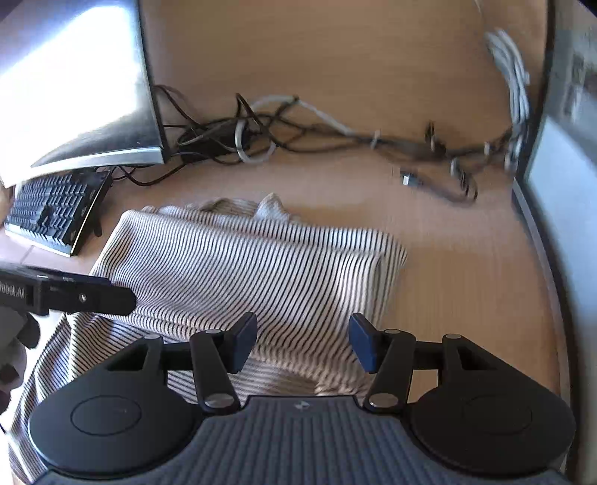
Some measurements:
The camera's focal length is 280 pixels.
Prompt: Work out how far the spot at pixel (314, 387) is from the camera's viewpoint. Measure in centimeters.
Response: 15.3 cm

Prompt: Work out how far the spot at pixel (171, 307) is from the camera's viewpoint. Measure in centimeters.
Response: 18.6 cm

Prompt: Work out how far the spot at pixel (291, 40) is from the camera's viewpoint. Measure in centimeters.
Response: 27.9 cm

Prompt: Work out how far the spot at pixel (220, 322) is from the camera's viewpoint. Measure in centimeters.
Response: 17.6 cm

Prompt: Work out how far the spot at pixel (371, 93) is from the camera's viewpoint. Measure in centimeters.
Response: 31.0 cm

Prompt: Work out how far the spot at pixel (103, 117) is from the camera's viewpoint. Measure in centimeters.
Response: 19.8 cm

